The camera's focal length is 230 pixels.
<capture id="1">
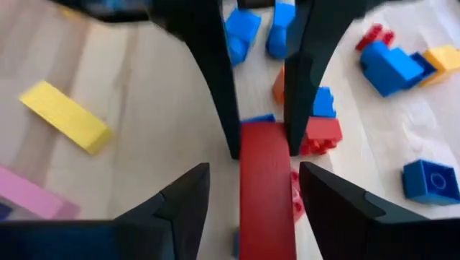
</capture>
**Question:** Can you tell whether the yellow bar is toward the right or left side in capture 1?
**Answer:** Left.

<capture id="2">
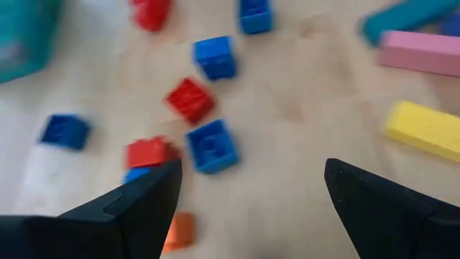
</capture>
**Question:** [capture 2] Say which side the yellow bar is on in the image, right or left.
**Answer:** Right.

